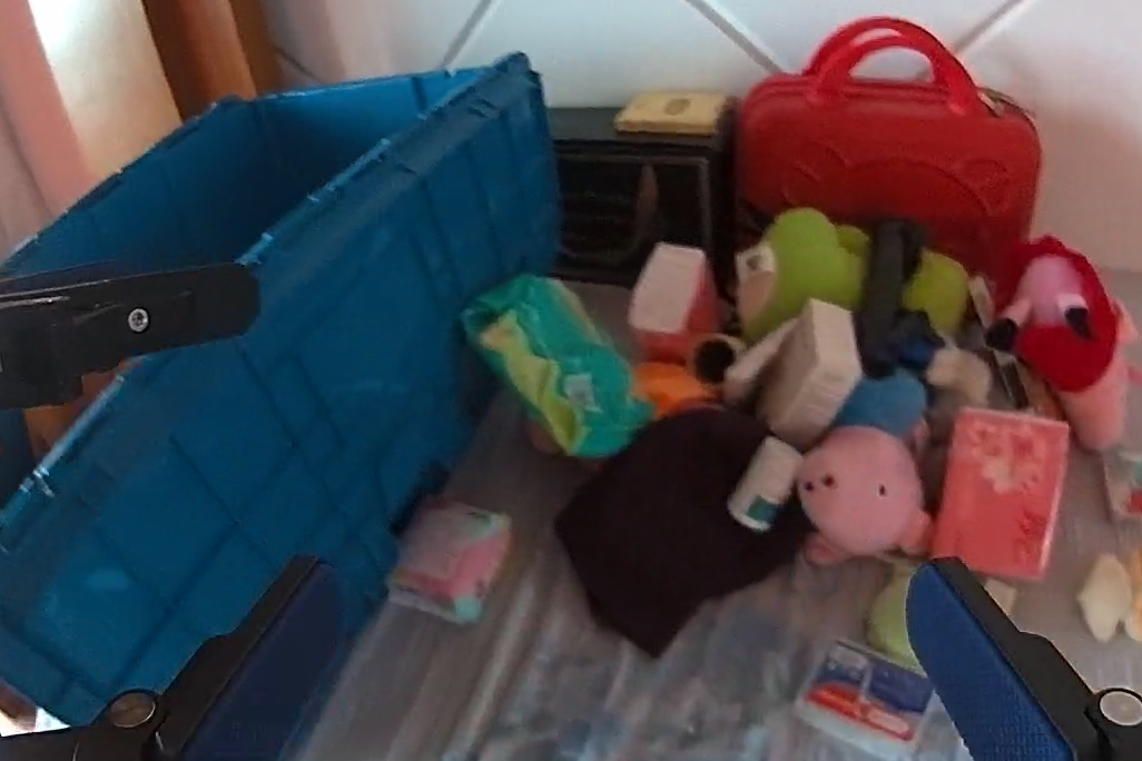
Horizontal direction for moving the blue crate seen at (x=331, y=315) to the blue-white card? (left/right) Right
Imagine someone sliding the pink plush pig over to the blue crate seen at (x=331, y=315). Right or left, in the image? Left
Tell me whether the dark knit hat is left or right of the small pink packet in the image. Right
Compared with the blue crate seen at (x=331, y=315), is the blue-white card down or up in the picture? Down
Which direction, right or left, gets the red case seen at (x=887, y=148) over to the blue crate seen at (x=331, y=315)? Left
